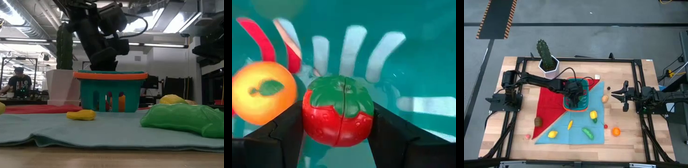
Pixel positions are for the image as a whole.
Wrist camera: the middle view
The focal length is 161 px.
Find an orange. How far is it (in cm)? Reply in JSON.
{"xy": [262, 92], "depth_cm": 11.5}
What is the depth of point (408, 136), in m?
0.060
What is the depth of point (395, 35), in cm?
10.7
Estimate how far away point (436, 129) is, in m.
0.123
